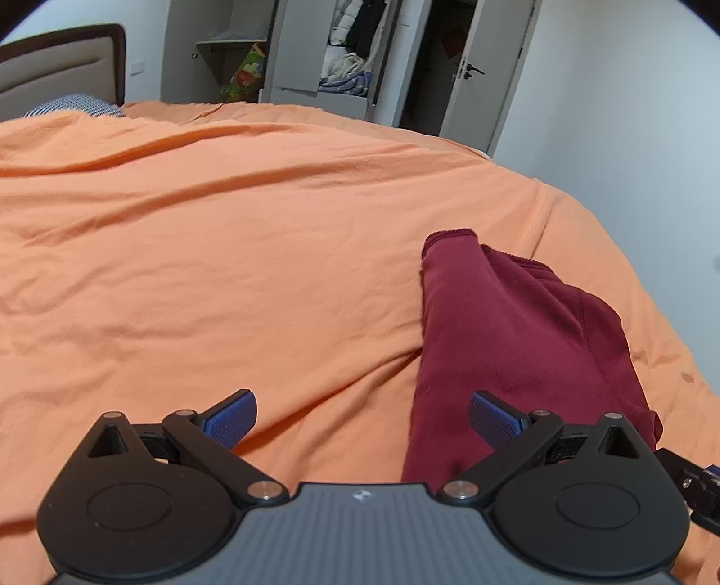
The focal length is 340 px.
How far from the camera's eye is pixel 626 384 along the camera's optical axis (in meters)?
0.250

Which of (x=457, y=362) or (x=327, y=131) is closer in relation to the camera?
(x=457, y=362)

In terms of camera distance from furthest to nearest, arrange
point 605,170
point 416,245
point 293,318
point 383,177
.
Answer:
point 605,170
point 383,177
point 416,245
point 293,318

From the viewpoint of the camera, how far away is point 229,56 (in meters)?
2.422

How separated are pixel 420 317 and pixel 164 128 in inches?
25.31

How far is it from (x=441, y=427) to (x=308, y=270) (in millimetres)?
184

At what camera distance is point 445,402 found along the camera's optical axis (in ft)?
0.646

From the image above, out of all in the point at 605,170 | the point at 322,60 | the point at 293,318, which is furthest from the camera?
the point at 322,60

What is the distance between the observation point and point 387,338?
25.9 cm

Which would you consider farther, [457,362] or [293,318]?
[293,318]

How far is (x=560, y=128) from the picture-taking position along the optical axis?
6.936 feet

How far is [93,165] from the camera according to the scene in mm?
387

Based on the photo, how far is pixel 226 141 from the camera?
0.539 m

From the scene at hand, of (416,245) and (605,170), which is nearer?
(416,245)

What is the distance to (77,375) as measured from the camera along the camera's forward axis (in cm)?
19.0

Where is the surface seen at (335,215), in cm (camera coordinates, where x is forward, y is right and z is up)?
(39.6, -3.2, 11.5)

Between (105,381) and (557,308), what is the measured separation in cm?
38.5

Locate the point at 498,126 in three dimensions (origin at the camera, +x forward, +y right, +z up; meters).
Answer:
(2.461, 1.195, 1.609)

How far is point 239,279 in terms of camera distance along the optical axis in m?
0.280

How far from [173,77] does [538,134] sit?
10.404 ft

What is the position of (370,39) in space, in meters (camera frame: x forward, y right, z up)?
(2.080, 0.067, 2.197)

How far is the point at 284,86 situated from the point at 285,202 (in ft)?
8.469

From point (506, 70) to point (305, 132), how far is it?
7.937 ft
